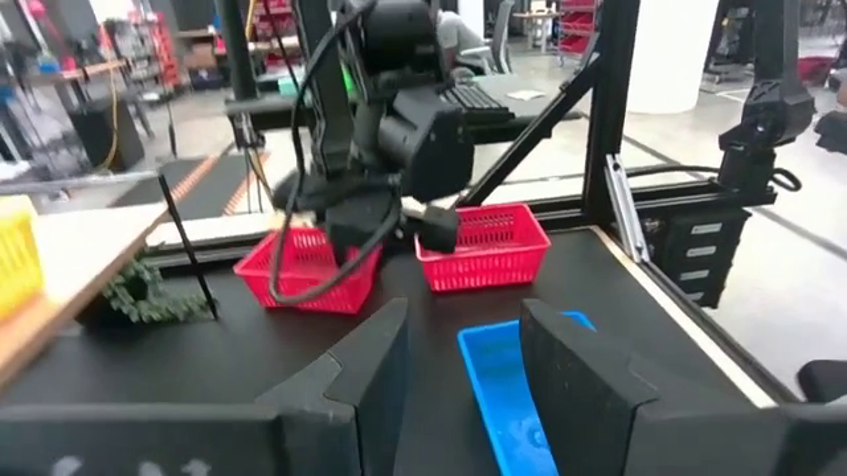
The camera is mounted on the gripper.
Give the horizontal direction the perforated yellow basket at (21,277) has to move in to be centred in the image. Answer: right
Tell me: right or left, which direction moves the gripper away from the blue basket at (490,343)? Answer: left
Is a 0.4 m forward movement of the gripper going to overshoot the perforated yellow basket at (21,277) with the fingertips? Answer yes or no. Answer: Yes
